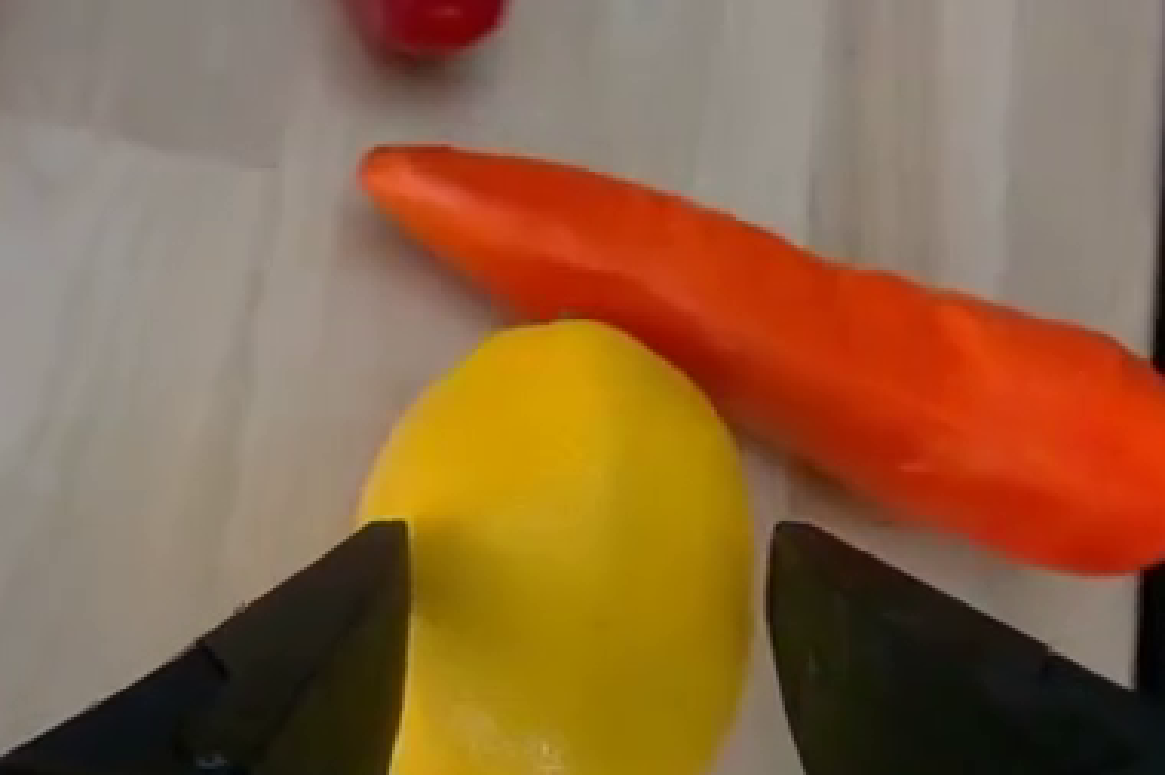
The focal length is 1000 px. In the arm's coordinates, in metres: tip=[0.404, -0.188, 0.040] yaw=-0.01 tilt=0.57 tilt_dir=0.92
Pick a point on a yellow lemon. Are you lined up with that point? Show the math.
Yellow lemon: at (562, 592)
Where the gripper would land: (590, 561)
Offset right in the picture: about -0.002 m
Offset up in the picture: about -0.003 m
Picture right, in the arm's axes = (cos(yaw), sin(yaw)) = (cos(-0.01), sin(-0.01)) = (1.000, -0.010)
Picture up, in the arm's axes = (-sin(yaw), cos(yaw)) = (0.010, 1.000)
Move = offset right * picture right + offset up * picture up = -0.002 * (1.000, -0.010) + (-0.003) * (0.010, 1.000) = (-0.002, -0.003) m
Goal = tip + move = (0.404, -0.188) + (-0.002, -0.003) = (0.402, -0.191) m
Distance to move = sqrt((-0.002)^2 + (-0.003)^2) = 0.004 m
Lined up (within 0.02 m)? 0.004 < 0.02, so yes
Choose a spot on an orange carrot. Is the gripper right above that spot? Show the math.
Orange carrot: at (829, 366)
Where the gripper would land: (590, 561)
Offset right in the picture: about 0.050 m
Offset up in the picture: about 0.026 m
Picture right, in the arm's axes = (cos(yaw), sin(yaw)) = (cos(-0.01), sin(-0.01)) = (1.000, -0.010)
Picture up, in the arm's axes = (-sin(yaw), cos(yaw)) = (0.010, 1.000)
Move = offset right * picture right + offset up * picture up = 0.050 * (1.000, -0.010) + 0.026 * (0.010, 1.000) = (0.050, 0.025) m
Goal = tip + move = (0.404, -0.188) + (0.050, 0.025) = (0.454, -0.163) m
Distance to move = sqrt(0.050^2 + 0.025^2) = 0.056 m
Lined up (within 0.02 m)? 0.056 >= 0.02, so no
